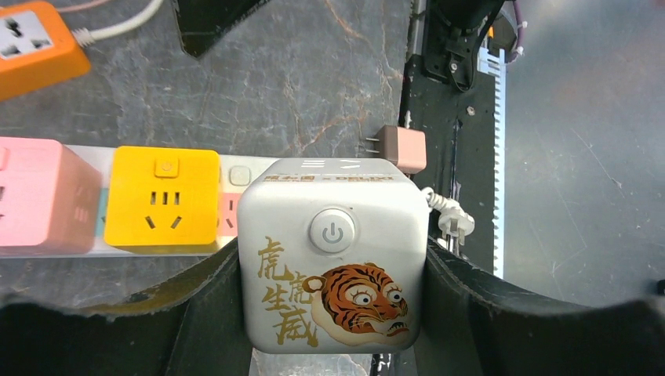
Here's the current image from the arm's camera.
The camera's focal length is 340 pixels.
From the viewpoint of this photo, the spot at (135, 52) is 30.3cm away.
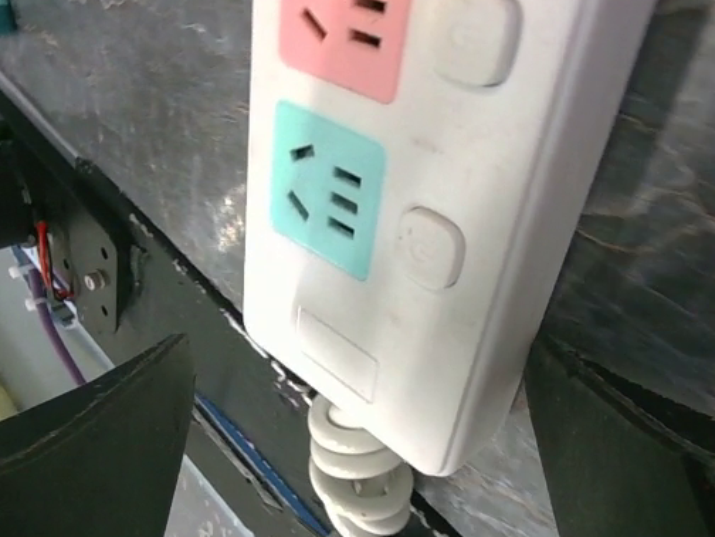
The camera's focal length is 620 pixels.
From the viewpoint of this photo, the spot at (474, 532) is 19.2cm away.
